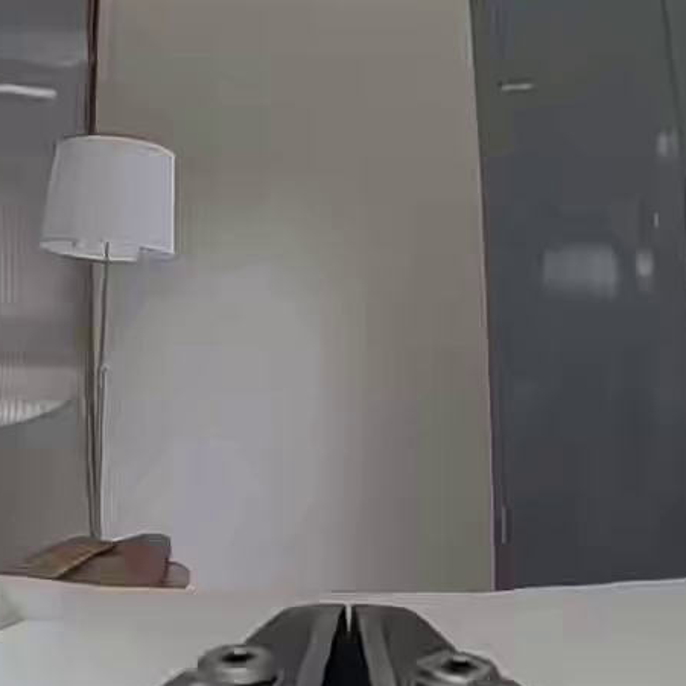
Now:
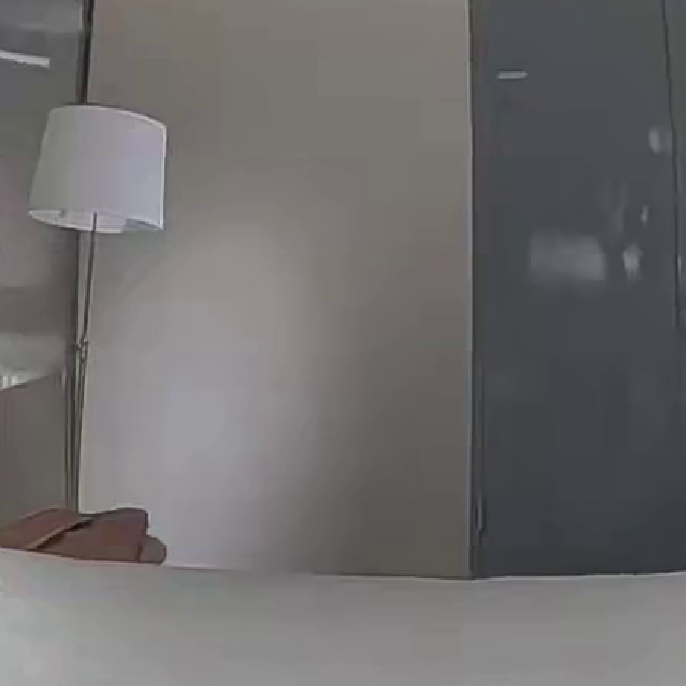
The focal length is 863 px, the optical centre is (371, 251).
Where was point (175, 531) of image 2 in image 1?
[198, 555]
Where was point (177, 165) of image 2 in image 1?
[187, 191]
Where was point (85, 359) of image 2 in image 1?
[103, 388]
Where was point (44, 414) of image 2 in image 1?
[64, 444]
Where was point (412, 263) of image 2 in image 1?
[426, 279]
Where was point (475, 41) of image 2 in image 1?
[478, 55]
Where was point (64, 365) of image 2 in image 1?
[82, 394]
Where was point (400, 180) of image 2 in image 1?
[410, 196]
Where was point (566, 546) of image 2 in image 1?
[591, 555]
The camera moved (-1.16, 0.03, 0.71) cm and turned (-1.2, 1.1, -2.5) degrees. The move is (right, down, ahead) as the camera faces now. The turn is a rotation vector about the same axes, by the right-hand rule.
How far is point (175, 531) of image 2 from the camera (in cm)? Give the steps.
Same point in image 1: (198, 555)
Lens distortion: too large to triangulate
Depth by eye ≈ 282.6 cm
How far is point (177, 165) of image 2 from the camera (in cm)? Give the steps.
Same point in image 1: (187, 191)
Lens distortion: small
Without the rotation = (187, 191) rotated by (1.2, -1.1, 2.5) degrees = (172, 164)
Shift in x = 172 - 177 = -5 px, too small to triangulate
Depth by eye ≈ 295.4 cm
